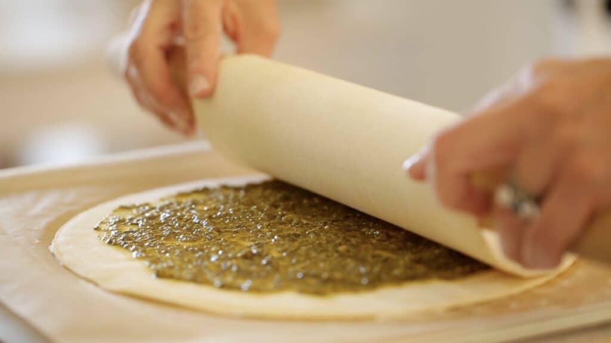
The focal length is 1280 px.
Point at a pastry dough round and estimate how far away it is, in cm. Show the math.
Position in the image: (245, 302)
Opposite edges: (51, 247), (557, 273)
Apparent size = √((557 − 51)² + (273 − 247)²) = 507 px
Actual size ≈ 24.2 cm
Depth = focal length × actual size ÷ apparent size = 1280 × 24.2 ÷ 507 = 61.1 cm
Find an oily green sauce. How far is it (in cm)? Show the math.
Position in the image: (275, 241)
Opposite edges: (98, 226), (483, 266)
Apparent size = √((483 − 98)² + (266 − 226)²) = 387 px
Actual size ≈ 20.2 cm
Depth = focal length × actual size ÷ apparent size = 1280 × 20.2 ÷ 387 = 66.8 cm
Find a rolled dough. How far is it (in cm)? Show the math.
Position in the image: (326, 165)
Opposite edges: (66, 224), (568, 257)
Apparent size = √((568 − 66)² + (257 − 224)²) = 503 px
Actual size ≈ 27.1 cm
Depth = focal length × actual size ÷ apparent size = 1280 × 27.1 ÷ 503 = 69.0 cm
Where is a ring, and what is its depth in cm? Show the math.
Position in the image: (517, 200)
Opposite edges: (497, 187), (538, 215)
Apparent size = √((538 − 497)² + (215 − 187)²) = 50 px
Actual size ≈ 2.0 cm
Depth = focal length × actual size ÷ apparent size = 1280 × 2.0 ÷ 50 = 51.2 cm
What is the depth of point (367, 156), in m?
0.687
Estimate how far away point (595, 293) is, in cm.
61.4
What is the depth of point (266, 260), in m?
0.641
